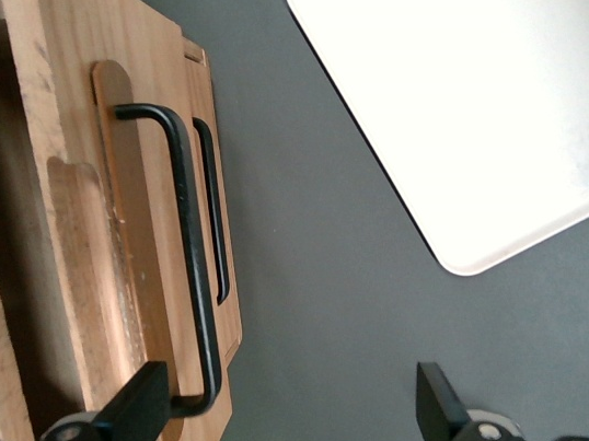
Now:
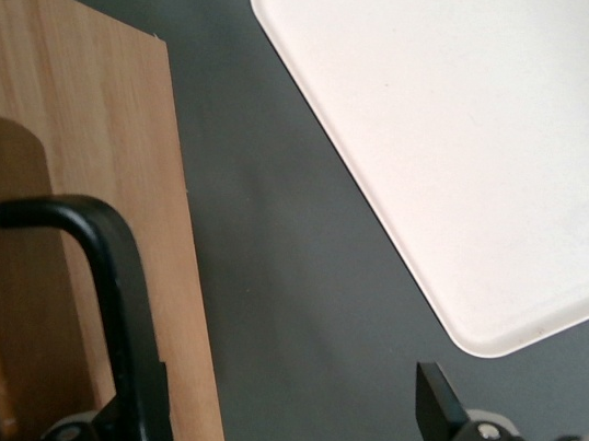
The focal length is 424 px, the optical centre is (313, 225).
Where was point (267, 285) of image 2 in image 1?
[290, 223]
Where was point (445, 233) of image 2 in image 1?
[433, 178]
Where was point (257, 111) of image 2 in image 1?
[286, 80]
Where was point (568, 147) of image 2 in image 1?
[525, 110]
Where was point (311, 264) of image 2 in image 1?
[327, 205]
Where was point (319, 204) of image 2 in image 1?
[334, 155]
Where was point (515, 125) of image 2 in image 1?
[486, 93]
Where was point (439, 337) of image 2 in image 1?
[428, 262]
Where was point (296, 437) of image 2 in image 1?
[311, 352]
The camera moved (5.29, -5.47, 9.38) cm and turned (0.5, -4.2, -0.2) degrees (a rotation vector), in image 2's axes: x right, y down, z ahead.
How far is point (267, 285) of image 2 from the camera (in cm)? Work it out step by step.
In image 1: (290, 223)
Lens distortion: small
With the camera's turn undone = (290, 223) rotated by (-0.5, 4.2, 0.2) degrees = (321, 227)
Parallax in y = 227 - 285 = -58 px
Pixels from centre = 227 - 225 = 2 px
Depth = (focal length * move down - pixels from centre * move ahead) / parallax = (424 * (-5.47) - 2 * 9.38) / (-58) = (-2319.28 - 18.76) / (-58) = -2338.04 / (-58) = 40.3 cm
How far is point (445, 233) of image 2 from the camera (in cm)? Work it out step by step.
In image 1: (433, 178)
Lens distortion: small
With the camera's turn undone = (433, 178) rotated by (-0.5, 4.2, 0.2) degrees = (467, 181)
Parallax in y = 181 - 233 = -52 px
Pixels from centre = 181 - 225 = -44 px
Depth = (focal length * move down - pixels from centre * move ahead) / parallax = (424 * (-5.47) - (-44) * 9.38) / (-52) = (-2319.28 - (-412.72)) / (-52) = -1906.56 / (-52) = 36.7 cm
